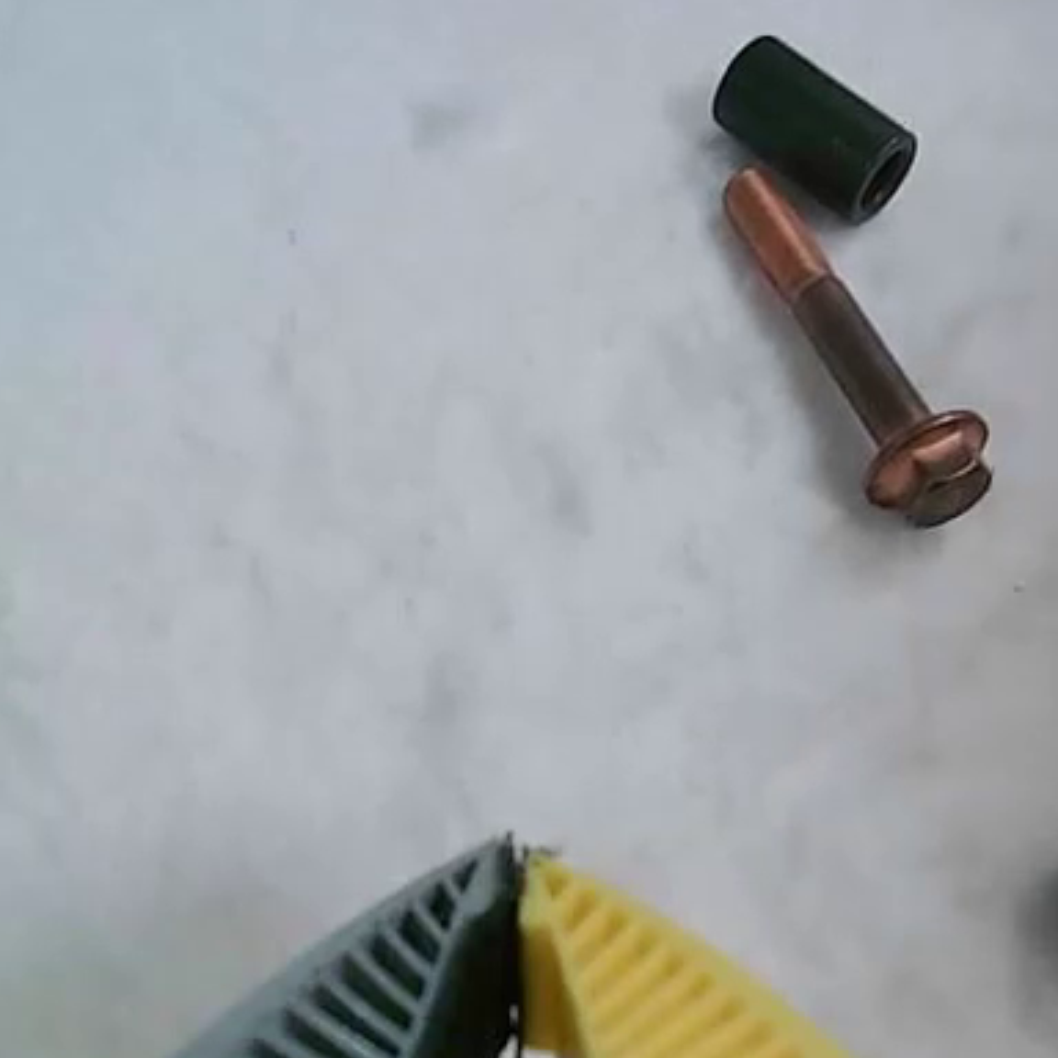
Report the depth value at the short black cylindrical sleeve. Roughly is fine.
24 cm
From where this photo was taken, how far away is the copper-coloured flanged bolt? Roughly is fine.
22 cm
